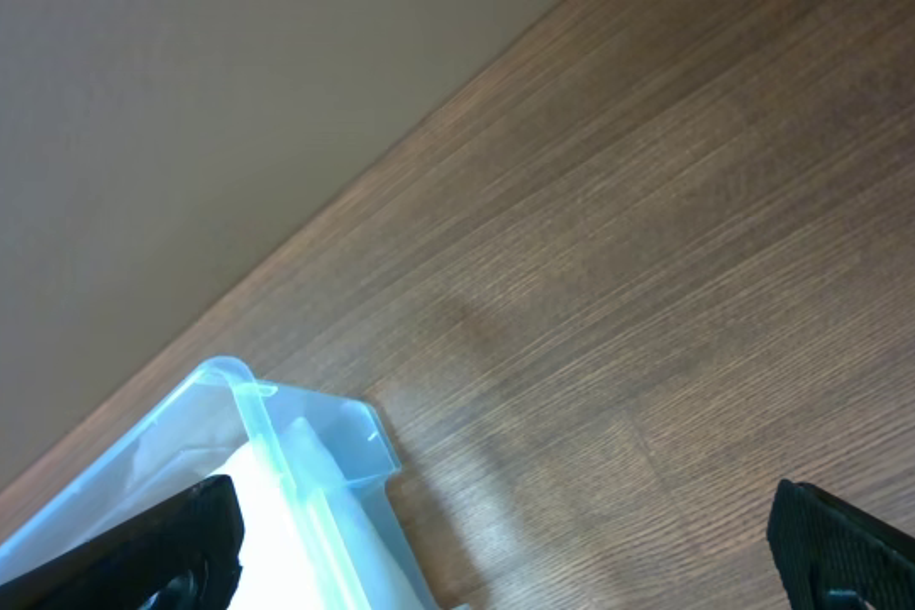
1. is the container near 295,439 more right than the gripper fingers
Nope.
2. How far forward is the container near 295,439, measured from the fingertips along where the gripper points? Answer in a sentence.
In the gripper's forward direction, the gap from the tips to the container near 295,439 measures 179 mm.
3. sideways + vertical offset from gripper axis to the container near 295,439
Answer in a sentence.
In the gripper frame, pointing the fingers straight at the container near 295,439 calls for a shift of 128 mm left and 130 mm down.
